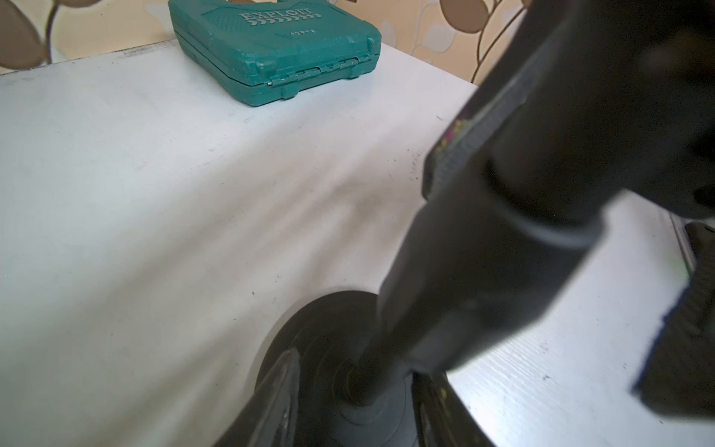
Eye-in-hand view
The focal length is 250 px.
1. Along the viewing direction, how far away is the point at [178, 295], in centimetres? A rough figure will do. Just the number.
17
2. Along the viewing direction, how far away is the point at [482, 22], in centimetres? A rough figure will do. Just the number.
48
3. Along the viewing direction, how far away is the point at [224, 119], in centimetres? A rough figure will do. Just the number.
28
4. Along the viewing direction, how far away is the point at [256, 430], in centimetres? A rough figure will do. Just the number.
6
5. Along the viewing direction, how far away is the point at [274, 287], in centimetres? A rough figure will do. Just the number.
18
6. Along the viewing direction, how far away is the point at [380, 185], in centimetres? A rough figure will do. Just the number.
26
